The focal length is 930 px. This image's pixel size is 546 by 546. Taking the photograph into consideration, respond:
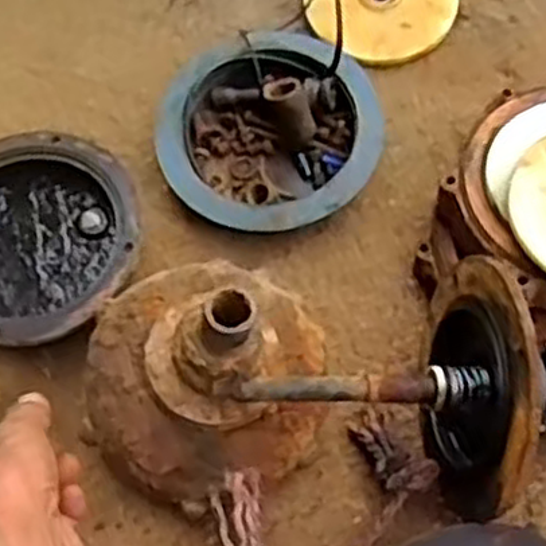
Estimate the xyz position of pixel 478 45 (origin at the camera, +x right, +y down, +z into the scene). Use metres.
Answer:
(0.152, -0.169, 0.690)

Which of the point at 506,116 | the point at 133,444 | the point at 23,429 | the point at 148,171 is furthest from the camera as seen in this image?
the point at 148,171

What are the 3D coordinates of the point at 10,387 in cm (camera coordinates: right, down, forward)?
(-17.6, 7.7, 62.5)

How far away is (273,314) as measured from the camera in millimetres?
581

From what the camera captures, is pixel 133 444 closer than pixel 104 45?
Yes

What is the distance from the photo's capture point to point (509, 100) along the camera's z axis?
59.7 cm

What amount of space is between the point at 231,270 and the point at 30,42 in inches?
10.81

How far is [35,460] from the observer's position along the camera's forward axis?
44.5 cm

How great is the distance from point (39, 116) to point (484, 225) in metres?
0.344

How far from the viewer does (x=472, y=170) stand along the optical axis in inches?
22.52

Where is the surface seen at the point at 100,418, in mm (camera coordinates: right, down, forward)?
(-101, 85, 542)

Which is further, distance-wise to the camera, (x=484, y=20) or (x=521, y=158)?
(x=484, y=20)

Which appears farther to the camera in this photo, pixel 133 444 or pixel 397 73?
pixel 397 73

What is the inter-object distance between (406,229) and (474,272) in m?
0.131

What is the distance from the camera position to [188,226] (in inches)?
25.60

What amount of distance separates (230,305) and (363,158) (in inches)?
8.09

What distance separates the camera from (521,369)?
46.0 centimetres

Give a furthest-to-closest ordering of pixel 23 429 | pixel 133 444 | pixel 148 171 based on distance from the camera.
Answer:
pixel 148 171
pixel 133 444
pixel 23 429

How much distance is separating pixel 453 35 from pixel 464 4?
0.030 meters

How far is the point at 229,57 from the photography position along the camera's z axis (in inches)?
26.05

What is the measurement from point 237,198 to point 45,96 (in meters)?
0.177

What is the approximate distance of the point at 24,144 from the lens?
2.142 feet

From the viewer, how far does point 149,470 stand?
1.764ft
